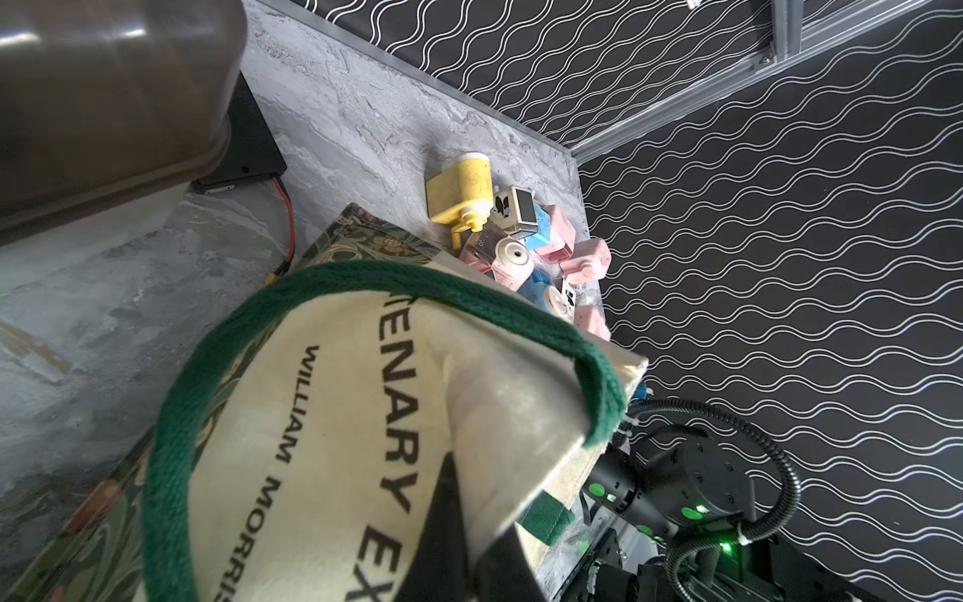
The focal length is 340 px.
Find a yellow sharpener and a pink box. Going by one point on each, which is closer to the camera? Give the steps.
Yellow sharpener: at (459, 195), depth ~ 40.4 cm
Pink box: at (587, 266), depth ~ 63.1 cm
Comparison: 40.4 < 63.1
Closer: yellow sharpener
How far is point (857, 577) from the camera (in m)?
0.563
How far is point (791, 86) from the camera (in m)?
0.608
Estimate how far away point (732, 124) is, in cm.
66.5
